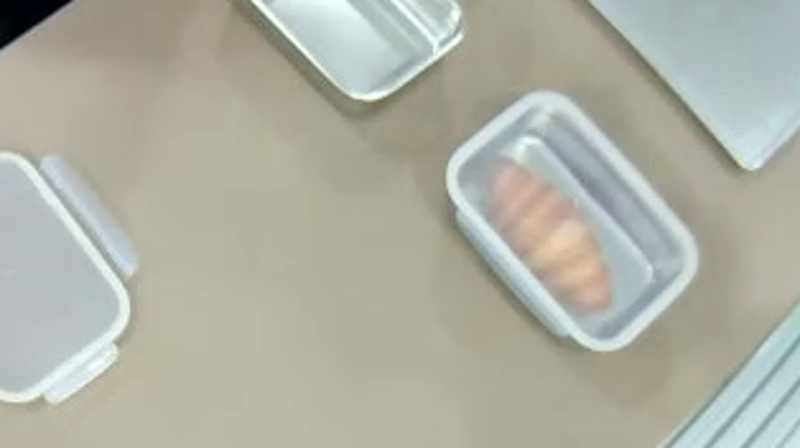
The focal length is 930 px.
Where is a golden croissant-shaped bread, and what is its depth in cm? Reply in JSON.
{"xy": [538, 220], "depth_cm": 68.3}
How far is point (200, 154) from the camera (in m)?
0.728
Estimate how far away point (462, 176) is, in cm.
71.8
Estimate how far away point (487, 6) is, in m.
0.766
